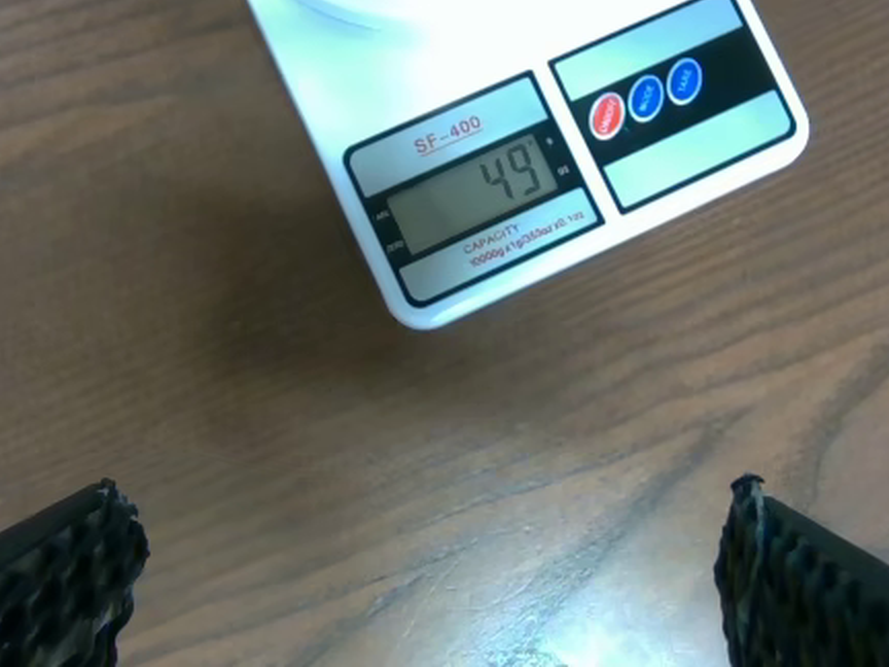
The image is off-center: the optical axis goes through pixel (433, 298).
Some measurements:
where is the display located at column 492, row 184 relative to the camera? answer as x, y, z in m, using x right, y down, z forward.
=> (0.018, -0.036, 0.212)
